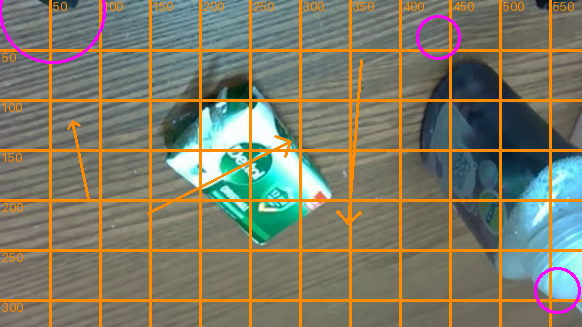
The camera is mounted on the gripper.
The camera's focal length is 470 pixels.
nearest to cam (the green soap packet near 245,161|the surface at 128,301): The green soap packet near 245,161
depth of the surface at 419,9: 24.1 centimeters
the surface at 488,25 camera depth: 25.7 centimeters
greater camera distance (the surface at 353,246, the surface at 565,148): The surface at 353,246
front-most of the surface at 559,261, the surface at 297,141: The surface at 559,261
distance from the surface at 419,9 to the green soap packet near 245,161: 12.1 centimeters
